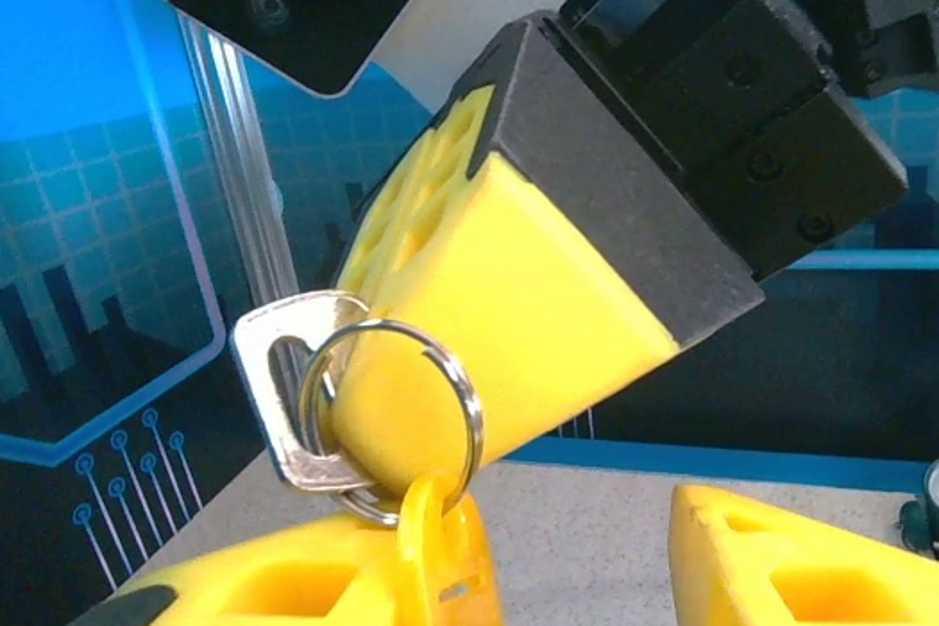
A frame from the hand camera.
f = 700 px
Q1. to reach the yellow tag at pixel (449,607) do the jaws go right?
A1. No

Q2. Depth to the yellow tag at pixel (449,607), please. Report lengths in cm. Tell me briefly.
A2. The yellow tag at pixel (449,607) lies at roughly 7.6 cm from the camera.

